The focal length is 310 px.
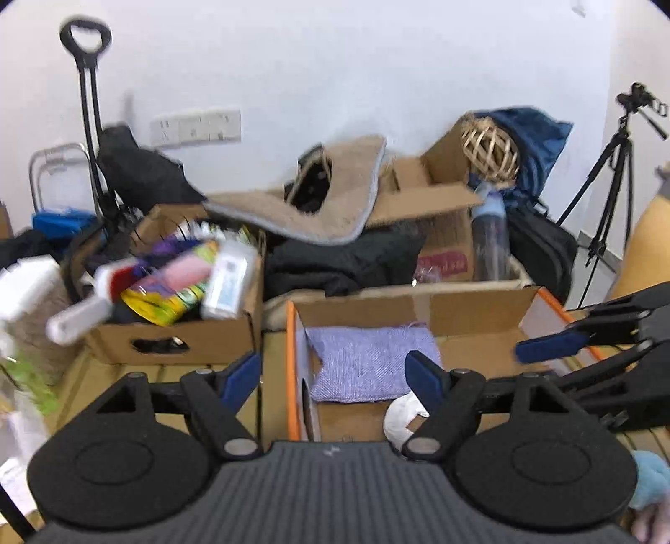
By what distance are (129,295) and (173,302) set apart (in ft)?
0.206

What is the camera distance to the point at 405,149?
0.815 metres

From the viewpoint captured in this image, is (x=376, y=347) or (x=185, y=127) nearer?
(x=376, y=347)

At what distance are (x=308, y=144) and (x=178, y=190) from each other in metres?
0.370

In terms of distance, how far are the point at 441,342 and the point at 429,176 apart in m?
0.486

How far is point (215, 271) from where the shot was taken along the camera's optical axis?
0.996 feet

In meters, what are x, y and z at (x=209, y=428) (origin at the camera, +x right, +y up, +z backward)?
(-0.030, -0.036, -0.066)

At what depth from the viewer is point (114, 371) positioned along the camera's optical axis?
11.68 inches

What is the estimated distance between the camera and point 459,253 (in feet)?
1.744

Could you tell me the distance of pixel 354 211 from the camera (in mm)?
457

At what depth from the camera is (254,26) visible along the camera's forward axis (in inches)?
22.83

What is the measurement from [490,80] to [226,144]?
799 mm

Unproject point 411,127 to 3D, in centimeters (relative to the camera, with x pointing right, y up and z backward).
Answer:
(21.8, 42.4, -78.4)

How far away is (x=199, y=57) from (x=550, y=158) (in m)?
0.968

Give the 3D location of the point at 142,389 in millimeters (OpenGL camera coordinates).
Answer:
(-58, -33, -78)

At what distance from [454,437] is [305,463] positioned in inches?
1.36

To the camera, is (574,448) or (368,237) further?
(368,237)

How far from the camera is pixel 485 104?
2.488ft

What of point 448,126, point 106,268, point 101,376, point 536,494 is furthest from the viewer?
point 448,126

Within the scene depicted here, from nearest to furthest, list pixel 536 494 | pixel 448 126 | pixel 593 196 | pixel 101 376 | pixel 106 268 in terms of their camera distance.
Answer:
1. pixel 536 494
2. pixel 101 376
3. pixel 106 268
4. pixel 448 126
5. pixel 593 196

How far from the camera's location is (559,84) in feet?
2.350

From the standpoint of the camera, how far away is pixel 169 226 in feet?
1.681

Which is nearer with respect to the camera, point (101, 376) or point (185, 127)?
point (101, 376)
